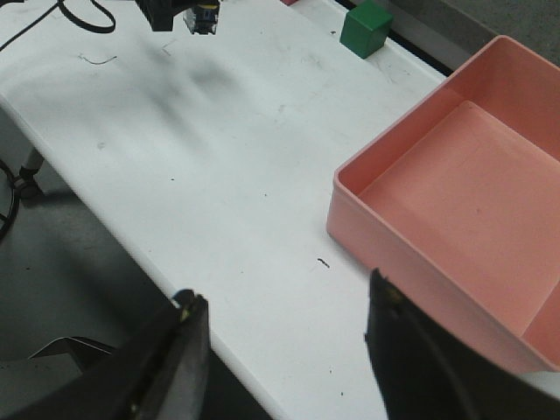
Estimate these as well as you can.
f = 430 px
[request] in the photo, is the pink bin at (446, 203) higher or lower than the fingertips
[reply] higher
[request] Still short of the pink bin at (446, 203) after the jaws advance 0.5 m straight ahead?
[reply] no
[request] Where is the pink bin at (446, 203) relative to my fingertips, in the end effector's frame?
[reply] 0.191 m right, 0.110 m down and 0.373 m forward
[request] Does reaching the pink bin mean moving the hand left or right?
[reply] right
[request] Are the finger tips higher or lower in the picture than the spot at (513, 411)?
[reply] higher
